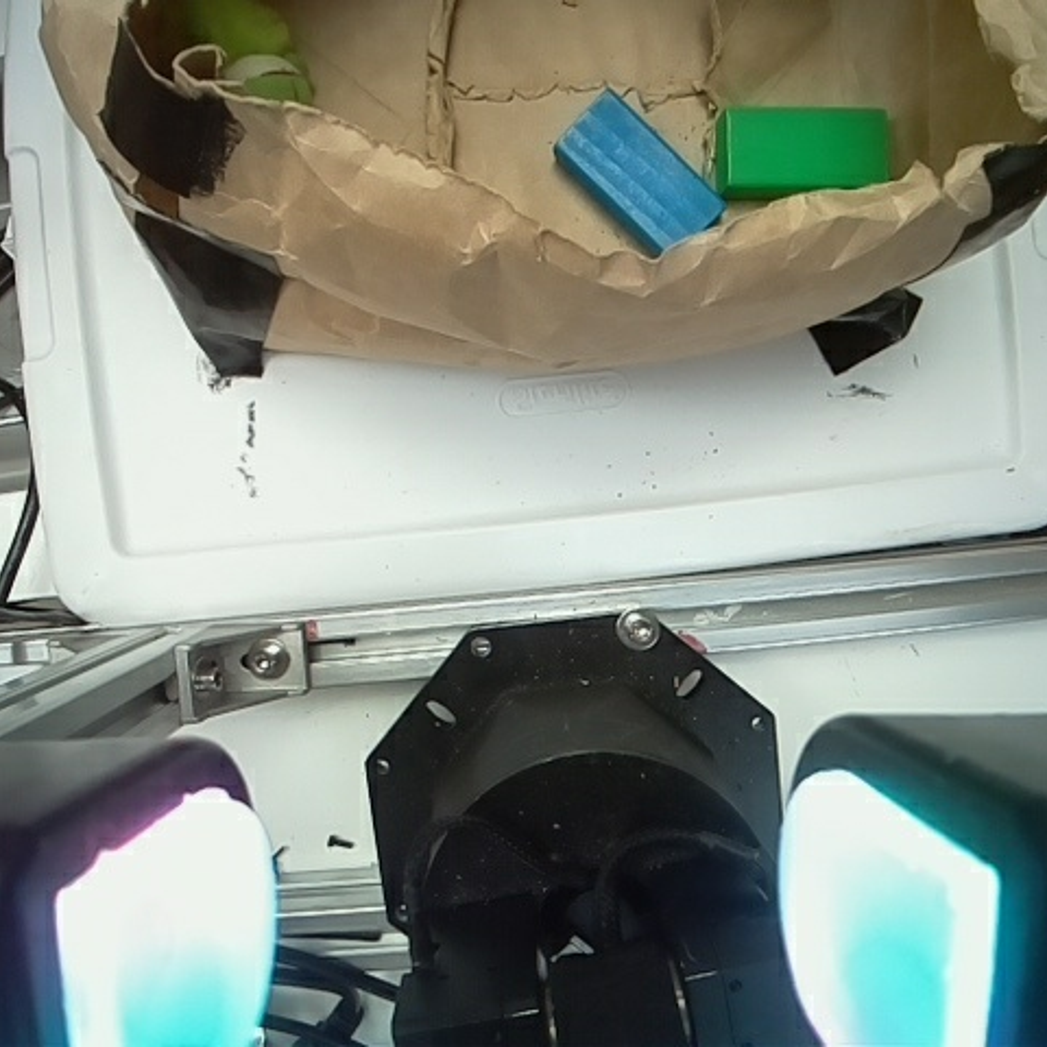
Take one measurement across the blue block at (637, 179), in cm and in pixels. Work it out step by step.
True size ≈ 3.5 cm
Edges: (606, 211), (671, 146)
Size in the image = √((671 - 606)² + (211 - 146)²) = 92 px
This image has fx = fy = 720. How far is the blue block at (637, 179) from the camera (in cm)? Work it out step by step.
Depth = focal length · true size / size in the image = 720 · 3.5 / 92 = 27.4 cm
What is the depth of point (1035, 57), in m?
0.164
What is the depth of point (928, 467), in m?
0.282
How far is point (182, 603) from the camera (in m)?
0.294
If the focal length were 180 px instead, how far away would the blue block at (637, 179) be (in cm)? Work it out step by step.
Depth = focal length · true size / size in the image = 180 · 3.5 / 92 = 6.8 cm
